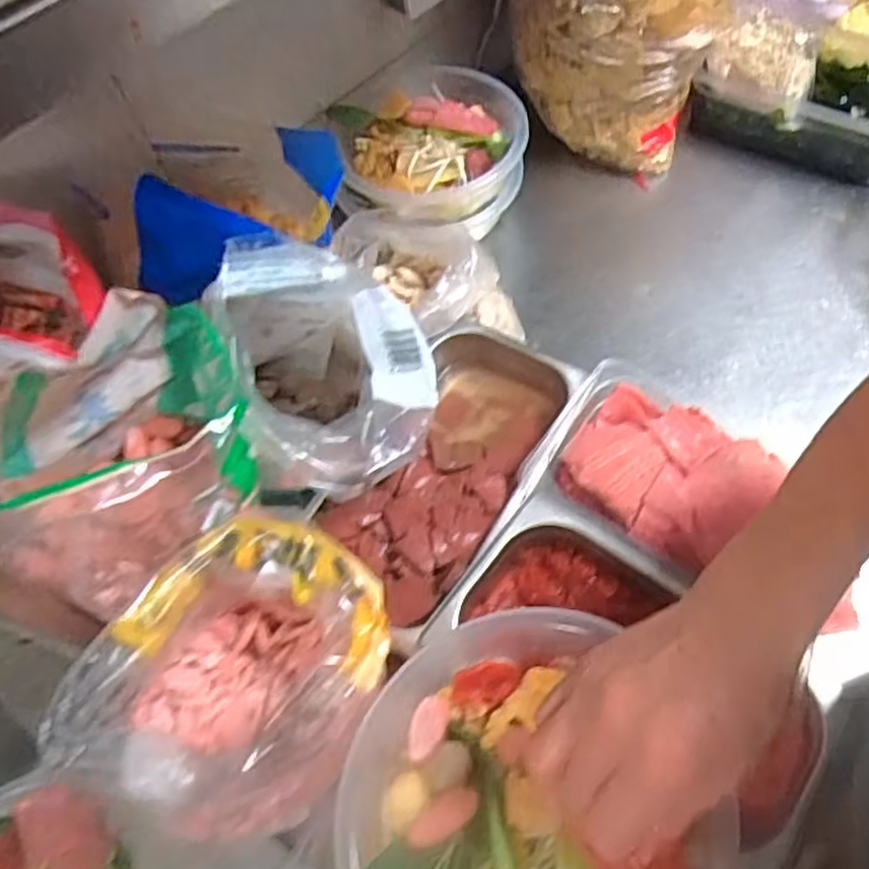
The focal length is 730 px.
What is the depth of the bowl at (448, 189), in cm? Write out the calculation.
Edge pixels: (329, 119), (528, 119)
Physical size ≈ 23.2 cm
Apparent size = 528 − 329 = 199 px
Depth = focal length × physical size / apparent size = 730 × 23.2 / 199 = 85.1 cm
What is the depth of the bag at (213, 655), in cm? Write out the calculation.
Edge pixels: (321, 530), (164, 829)
Physical size ≈ 23.7 cm
Apparent size = √((321 − 164)² + (829 − 530)²) = 338 px
Depth = focal length × physical size / apparent size = 730 × 23.7 / 338 = 51.2 cm
